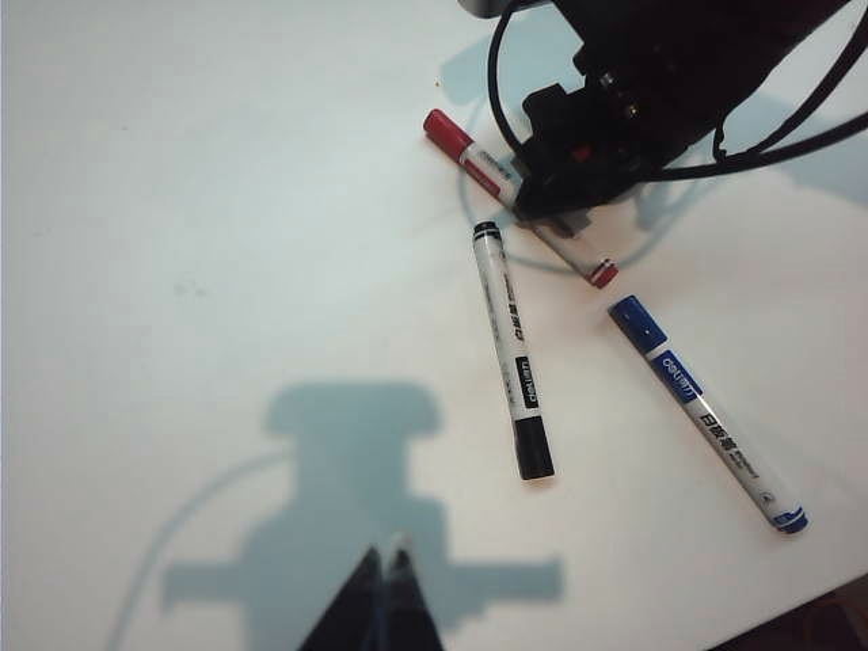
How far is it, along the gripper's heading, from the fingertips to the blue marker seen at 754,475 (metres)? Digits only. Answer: 0.18
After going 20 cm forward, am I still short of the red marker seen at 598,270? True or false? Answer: true
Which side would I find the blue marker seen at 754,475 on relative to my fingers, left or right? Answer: right
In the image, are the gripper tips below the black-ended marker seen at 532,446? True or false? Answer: true
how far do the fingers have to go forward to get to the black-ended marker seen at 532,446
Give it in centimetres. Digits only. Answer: 18
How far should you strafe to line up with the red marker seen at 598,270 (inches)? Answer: right 4
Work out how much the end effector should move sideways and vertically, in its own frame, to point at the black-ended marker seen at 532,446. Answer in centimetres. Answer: right 5; down 13
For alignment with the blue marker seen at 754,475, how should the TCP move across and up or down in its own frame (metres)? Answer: right 0.16; down 0.14
